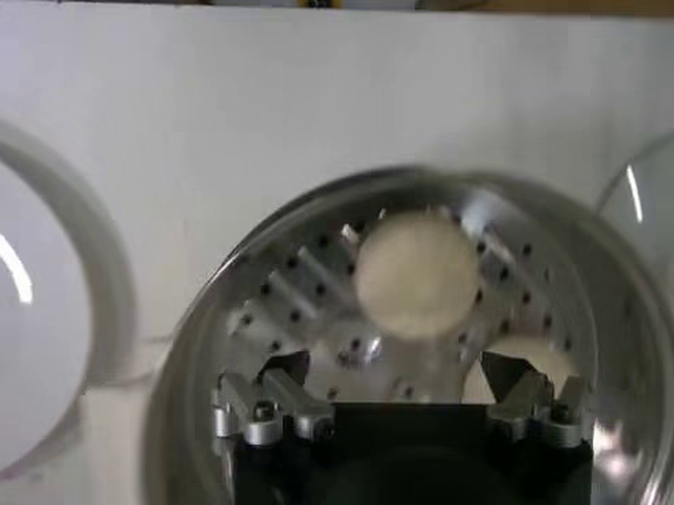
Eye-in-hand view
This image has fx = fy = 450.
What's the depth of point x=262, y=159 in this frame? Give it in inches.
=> About 16.0 in.
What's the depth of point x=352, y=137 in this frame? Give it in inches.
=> About 16.2 in.
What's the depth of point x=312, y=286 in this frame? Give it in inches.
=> About 11.1 in.
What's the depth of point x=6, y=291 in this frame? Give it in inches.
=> About 15.9 in.
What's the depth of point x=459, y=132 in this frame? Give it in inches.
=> About 16.4 in.
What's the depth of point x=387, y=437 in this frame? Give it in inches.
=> About 5.8 in.
